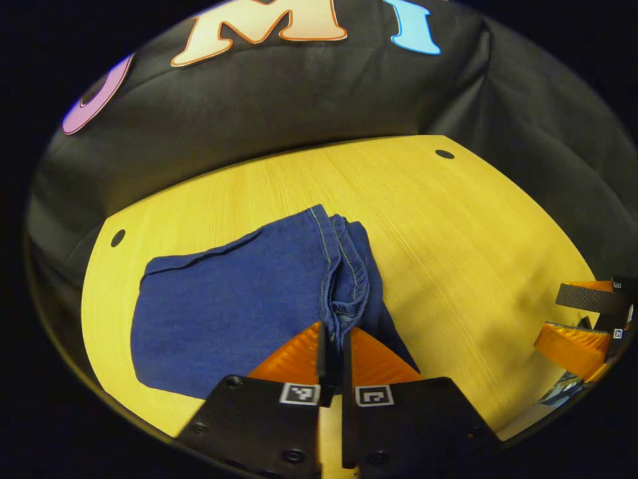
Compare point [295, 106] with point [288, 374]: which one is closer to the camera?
point [288, 374]

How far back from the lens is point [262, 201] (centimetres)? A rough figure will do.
34

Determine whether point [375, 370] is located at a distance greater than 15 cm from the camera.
no

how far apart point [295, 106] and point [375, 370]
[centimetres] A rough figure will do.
50

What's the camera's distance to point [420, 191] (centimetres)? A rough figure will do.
34

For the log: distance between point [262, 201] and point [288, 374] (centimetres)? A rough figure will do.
31

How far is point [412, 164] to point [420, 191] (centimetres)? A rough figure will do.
11

